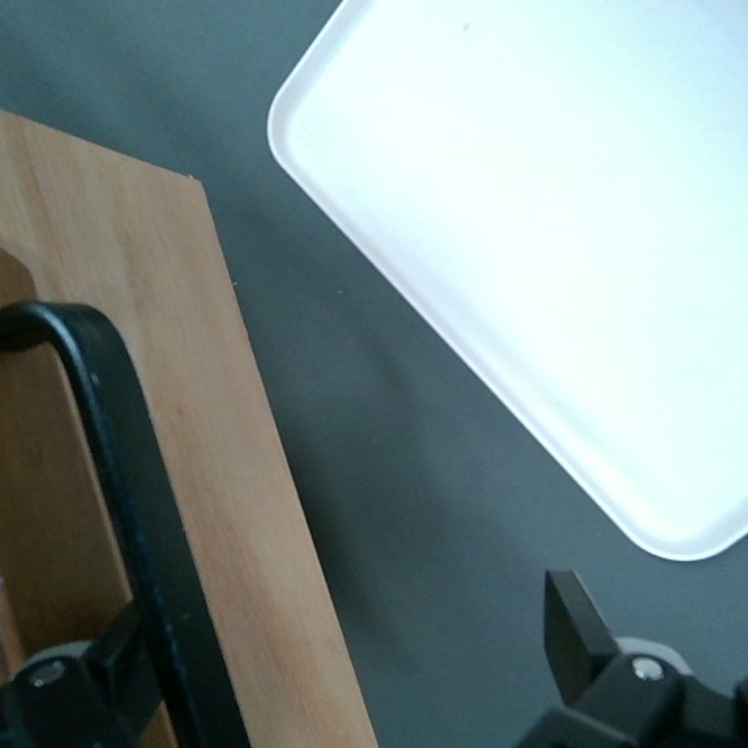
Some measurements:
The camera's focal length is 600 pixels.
What does the arm have to do, in the gripper's frame, to bring its fingertips to the handle at (130, 469)?
a: left 1.7 in, up 1.6 in and back 1.3 in b: right 1.7 in, down 1.6 in and back 1.3 in c: left 1.7 in, down 1.6 in and back 1.3 in d: right 1.7 in, up 1.6 in and back 1.3 in
a: left 1.7 in, up 1.6 in and back 1.3 in
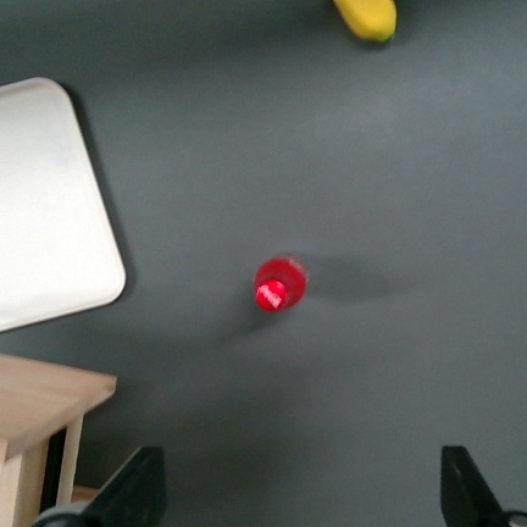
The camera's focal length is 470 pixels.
What does the arm have to do, in the gripper's frame, to bring its fingertips to the red cap at (277, 284)?
a: left 1.4 in, down 1.1 in and forward 10.3 in b: right 1.4 in, up 1.1 in and forward 10.3 in c: right 1.4 in, down 1.1 in and forward 10.3 in d: left 1.4 in, up 1.1 in and forward 10.3 in
d: left 1.4 in, up 1.1 in and forward 10.3 in
